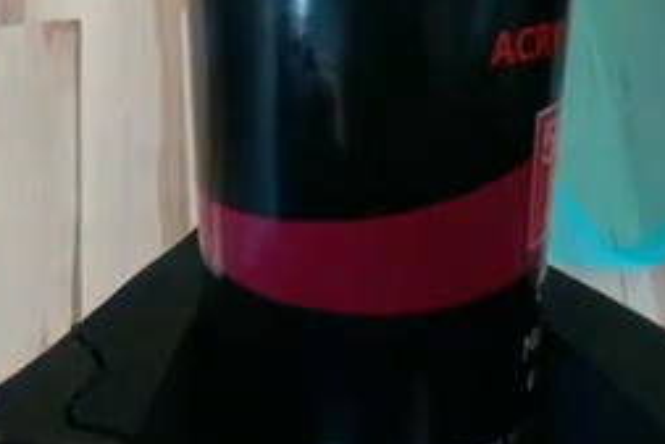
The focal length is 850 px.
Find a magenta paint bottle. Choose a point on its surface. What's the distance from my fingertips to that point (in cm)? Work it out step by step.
Where the fingertips would meet: pixel (346, 264), depth ≈ 11.0 cm
Magenta paint bottle: pixel (379, 30), depth ≈ 6.1 cm
Forward = object depth - fingertip depth = 6.1 - 11.0 = -4.9 cm
Right of the fingertips ≈ -0.2 cm
Down from the fingertips ≈ -2.5 cm
Distance = sqrt(forward^2 + right^2 + down^2) = sqrt((-4.9)^2 + (-0.2)^2 + (-2.5)^2) = 5.5 cm
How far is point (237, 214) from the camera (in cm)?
7.1
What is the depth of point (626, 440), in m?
0.064
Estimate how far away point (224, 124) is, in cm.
6.9
